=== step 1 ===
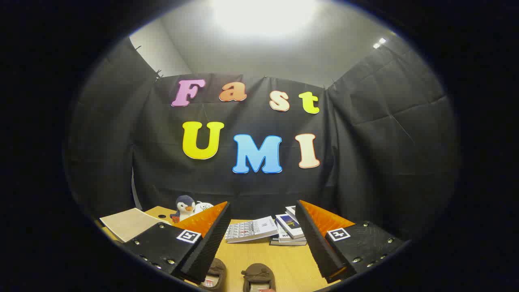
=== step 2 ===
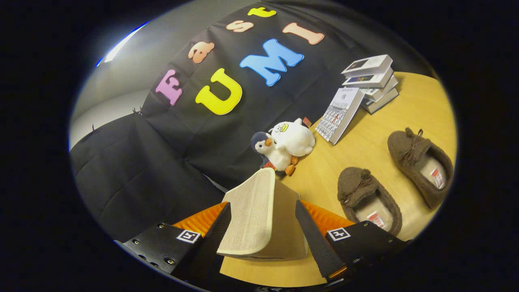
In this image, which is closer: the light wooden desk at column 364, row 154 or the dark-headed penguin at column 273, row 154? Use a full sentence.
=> The light wooden desk at column 364, row 154 and the dark-headed penguin at column 273, row 154 differ in depth, and the closer of them is the light wooden desk.
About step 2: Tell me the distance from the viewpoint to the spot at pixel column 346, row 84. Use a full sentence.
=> The depth of the spot at pixel column 346, row 84 is 43.1 centimeters.
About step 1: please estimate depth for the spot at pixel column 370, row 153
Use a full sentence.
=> Measured from the camera, the spot at pixel column 370, row 153 is 65.6 centimeters away.
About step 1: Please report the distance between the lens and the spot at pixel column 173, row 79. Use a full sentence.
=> The spot at pixel column 173, row 79 lies at roughly 88.8 centimeters from the camera.
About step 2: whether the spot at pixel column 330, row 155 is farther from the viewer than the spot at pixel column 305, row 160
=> nope
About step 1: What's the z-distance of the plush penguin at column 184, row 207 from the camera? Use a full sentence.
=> Seen from the camera, the plush penguin at column 184, row 207 lies at a depth of 49.1 centimeters.
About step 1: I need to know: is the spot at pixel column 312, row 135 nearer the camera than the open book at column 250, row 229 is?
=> nope
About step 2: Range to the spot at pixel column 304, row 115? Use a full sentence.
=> The picture puts the spot at pixel column 304, row 115 at a depth of 78.9 centimeters.
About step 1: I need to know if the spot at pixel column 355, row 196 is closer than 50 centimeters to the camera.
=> nope
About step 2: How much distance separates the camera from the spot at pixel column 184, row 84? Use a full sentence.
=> The camera sees the spot at pixel column 184, row 84 at a depth of 76.8 centimeters.
